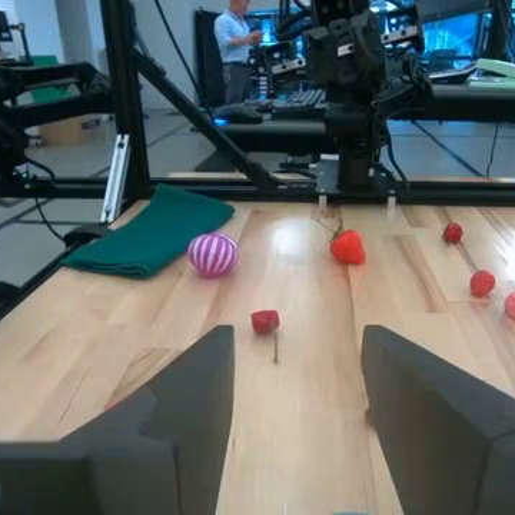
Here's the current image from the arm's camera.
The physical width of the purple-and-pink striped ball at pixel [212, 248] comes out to 53 mm.
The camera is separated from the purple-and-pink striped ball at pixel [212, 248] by 503 mm.
